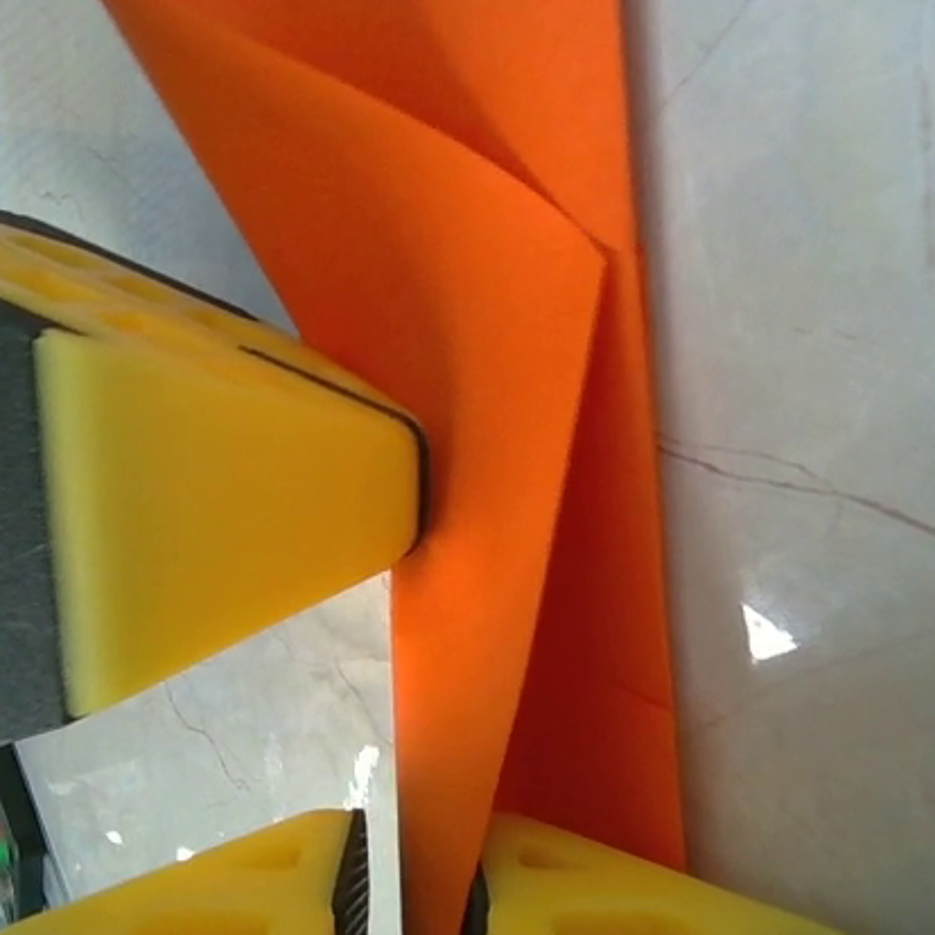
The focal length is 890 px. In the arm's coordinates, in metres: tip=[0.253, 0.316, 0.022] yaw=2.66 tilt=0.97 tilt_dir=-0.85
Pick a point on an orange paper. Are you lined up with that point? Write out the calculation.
Orange paper: at (412, 138)
Spot straight below the gripper: (412, 854)
Gap right in the image ≈ -0.004 m
Gap up in the image ≈ 0.073 m
Image right, in the arm's axes = (cos(yaw), sin(yaw)) = (cos(2.66), sin(2.66)) = (-0.886, 0.463)
Image up, in the arm's axes = (-sin(yaw), cos(yaw)) = (-0.463, -0.886)
Move = gap right × image right + gap up × image up = -0.004 × (-0.886, 0.463) + 0.073 × (-0.463, -0.886) = (-0.030, -0.067) m
New position = tip + move = (0.253, 0.316) + (-0.030, -0.067) = (0.223, 0.249) m
Length of the move = √((-0.030)² + (-0.067)²) = 0.073 m
Lined up (within 0.02 m)? 0.073 ≥ 0.02, so no
